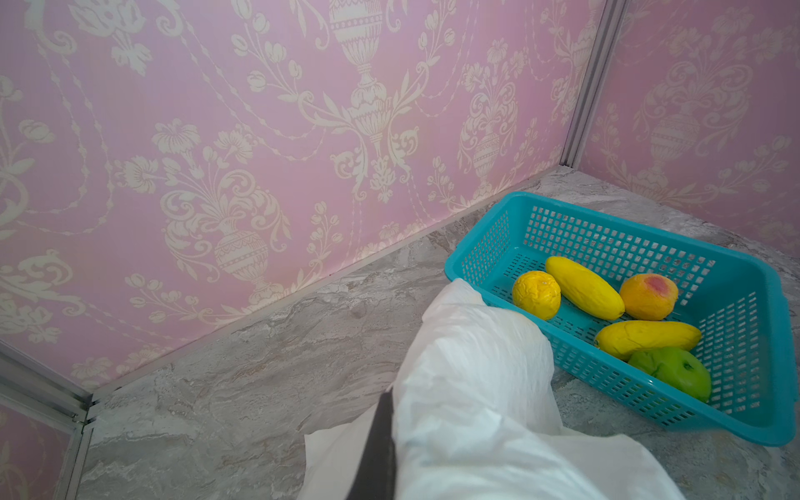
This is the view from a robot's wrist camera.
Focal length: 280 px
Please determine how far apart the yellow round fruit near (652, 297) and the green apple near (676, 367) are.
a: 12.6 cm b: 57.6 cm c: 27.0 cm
a
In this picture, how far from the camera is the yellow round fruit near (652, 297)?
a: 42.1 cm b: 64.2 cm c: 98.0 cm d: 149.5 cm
a
